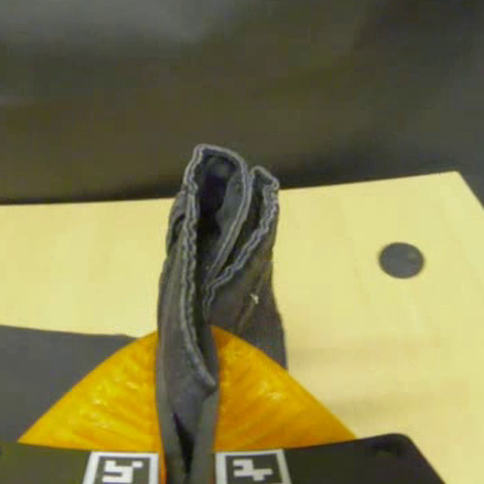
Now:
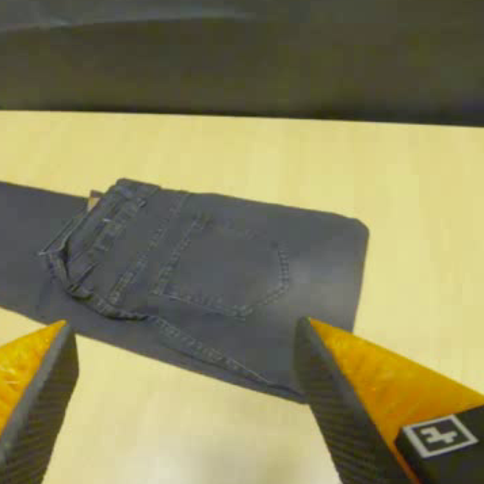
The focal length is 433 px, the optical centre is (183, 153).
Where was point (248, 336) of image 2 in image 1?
hidden
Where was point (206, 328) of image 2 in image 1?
out of view
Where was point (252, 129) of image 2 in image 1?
[59, 217]
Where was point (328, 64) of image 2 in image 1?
[124, 138]
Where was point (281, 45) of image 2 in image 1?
[66, 124]
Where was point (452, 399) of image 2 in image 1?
on the gripper
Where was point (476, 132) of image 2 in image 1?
[325, 191]
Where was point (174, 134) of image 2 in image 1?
out of view
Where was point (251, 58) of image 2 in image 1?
[41, 141]
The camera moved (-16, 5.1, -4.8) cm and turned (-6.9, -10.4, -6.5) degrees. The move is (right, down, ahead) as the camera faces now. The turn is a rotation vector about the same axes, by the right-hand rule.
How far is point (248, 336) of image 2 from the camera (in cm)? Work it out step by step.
Same point in image 1: hidden, so can't triangulate
Depth ≈ 34.2 cm
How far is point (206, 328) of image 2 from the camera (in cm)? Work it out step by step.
Same point in image 1: out of view, so can't triangulate
Depth ≈ 35.5 cm
